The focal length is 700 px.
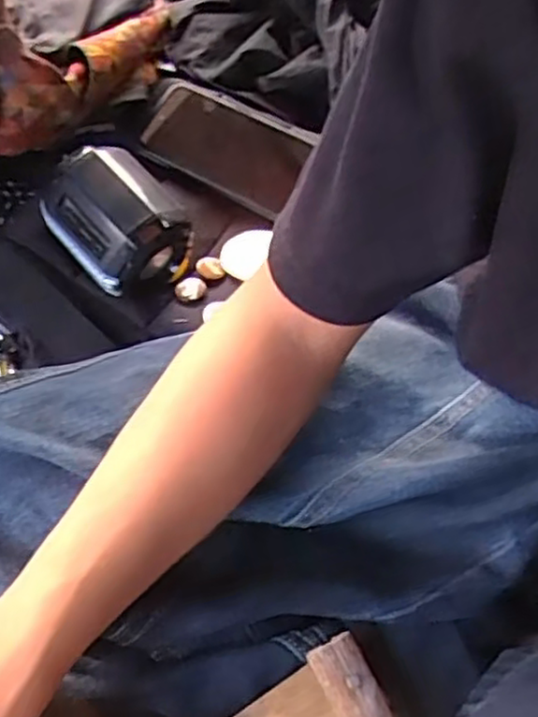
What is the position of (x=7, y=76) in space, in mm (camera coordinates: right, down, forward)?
(-200, -214, 514)

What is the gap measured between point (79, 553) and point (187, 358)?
11.4 cm

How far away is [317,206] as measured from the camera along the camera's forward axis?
1.089 ft

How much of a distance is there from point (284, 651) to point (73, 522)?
13.4cm

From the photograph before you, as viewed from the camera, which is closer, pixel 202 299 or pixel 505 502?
pixel 505 502

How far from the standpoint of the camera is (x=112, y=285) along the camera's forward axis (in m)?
0.51

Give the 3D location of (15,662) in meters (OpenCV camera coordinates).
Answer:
(-0.107, 0.128, 0.276)

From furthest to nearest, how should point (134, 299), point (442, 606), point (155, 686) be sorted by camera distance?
point (134, 299) → point (442, 606) → point (155, 686)

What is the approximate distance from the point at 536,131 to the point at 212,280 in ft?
1.16

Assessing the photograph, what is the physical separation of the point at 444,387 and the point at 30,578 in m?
0.27

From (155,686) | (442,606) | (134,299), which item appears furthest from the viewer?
(134,299)

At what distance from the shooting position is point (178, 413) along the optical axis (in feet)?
1.10

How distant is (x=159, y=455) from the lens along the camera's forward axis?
1.073 feet

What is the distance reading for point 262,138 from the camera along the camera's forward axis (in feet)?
2.05

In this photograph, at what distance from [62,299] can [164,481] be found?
0.24 m

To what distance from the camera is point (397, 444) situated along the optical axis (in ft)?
1.42

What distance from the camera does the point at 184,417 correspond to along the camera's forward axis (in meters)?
0.34

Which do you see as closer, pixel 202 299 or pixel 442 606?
pixel 442 606

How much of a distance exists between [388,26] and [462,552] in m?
0.28

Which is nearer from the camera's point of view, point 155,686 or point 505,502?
point 155,686

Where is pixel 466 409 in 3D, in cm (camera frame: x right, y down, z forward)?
(11.1, 3.2, 44.5)

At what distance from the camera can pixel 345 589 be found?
37.9 centimetres

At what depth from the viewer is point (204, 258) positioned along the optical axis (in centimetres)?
58.4
